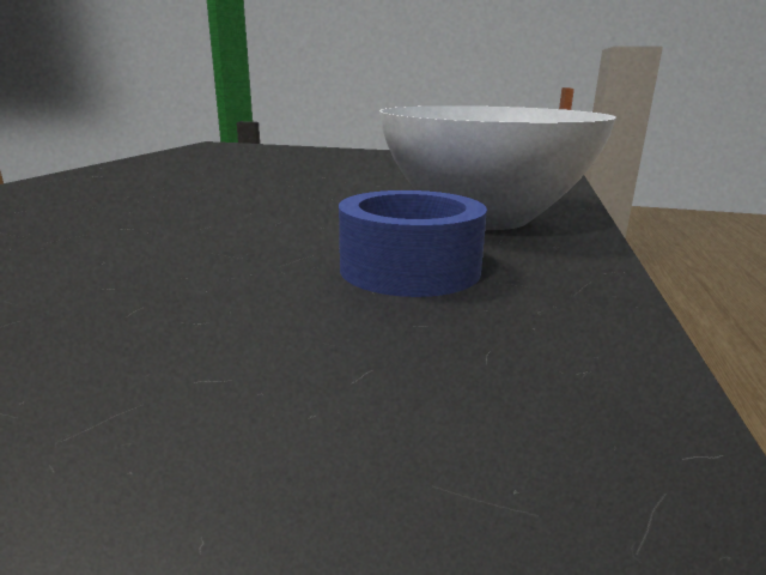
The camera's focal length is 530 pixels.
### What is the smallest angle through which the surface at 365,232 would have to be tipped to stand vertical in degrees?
0°

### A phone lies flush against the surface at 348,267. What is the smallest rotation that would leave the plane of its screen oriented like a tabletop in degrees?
90°

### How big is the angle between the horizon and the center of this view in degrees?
22°

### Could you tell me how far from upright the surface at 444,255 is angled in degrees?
0°

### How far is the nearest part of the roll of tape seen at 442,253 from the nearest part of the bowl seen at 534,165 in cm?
3.0 cm

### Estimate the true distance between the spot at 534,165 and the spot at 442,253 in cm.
13.9 cm

